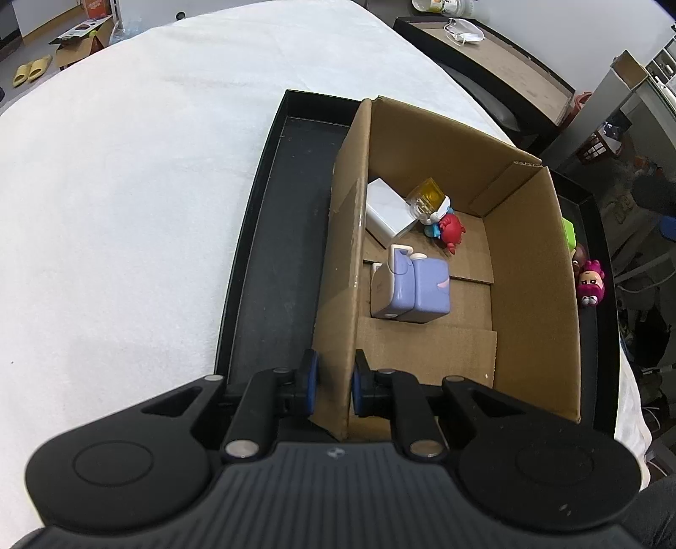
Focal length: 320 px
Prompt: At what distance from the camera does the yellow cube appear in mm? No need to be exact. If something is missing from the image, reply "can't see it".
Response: Approx. 219 mm.

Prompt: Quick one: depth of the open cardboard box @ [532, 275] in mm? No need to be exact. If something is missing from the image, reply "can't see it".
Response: Approx. 195 mm.

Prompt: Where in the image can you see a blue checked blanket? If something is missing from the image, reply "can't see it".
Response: can't see it

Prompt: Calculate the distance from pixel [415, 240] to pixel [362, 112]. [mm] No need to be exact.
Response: Approx. 112 mm.

